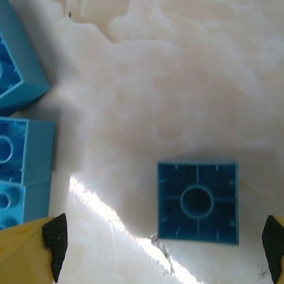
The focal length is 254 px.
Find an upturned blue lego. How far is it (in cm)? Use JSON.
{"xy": [198, 200], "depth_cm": 10.6}
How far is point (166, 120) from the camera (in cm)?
12.6
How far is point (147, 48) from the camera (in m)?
0.128
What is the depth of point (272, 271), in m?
0.087
